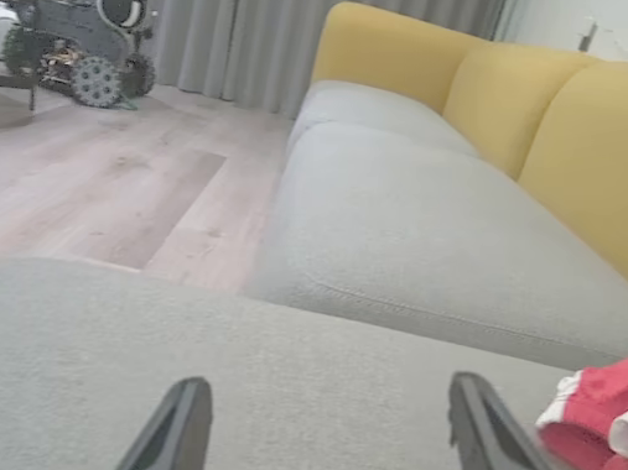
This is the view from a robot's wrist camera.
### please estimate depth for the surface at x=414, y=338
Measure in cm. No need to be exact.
It's roughly 49cm from the lens.

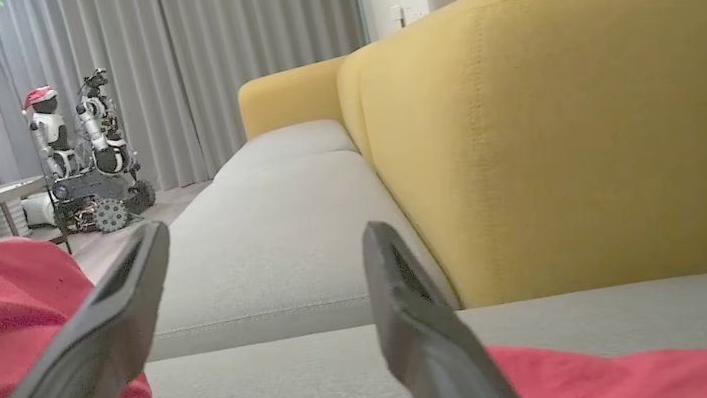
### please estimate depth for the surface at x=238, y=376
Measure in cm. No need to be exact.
It's roughly 43cm from the lens.

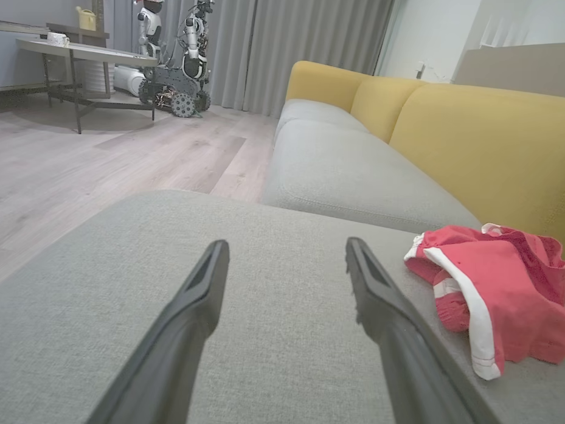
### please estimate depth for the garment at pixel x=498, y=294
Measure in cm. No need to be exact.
It's roughly 26cm from the lens.

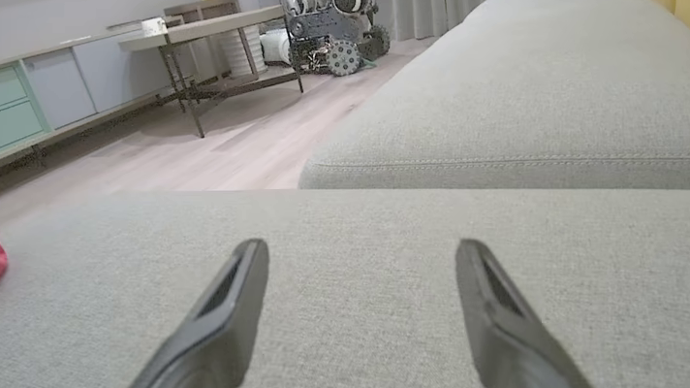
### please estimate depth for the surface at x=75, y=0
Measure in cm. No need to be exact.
It's roughly 259cm from the lens.

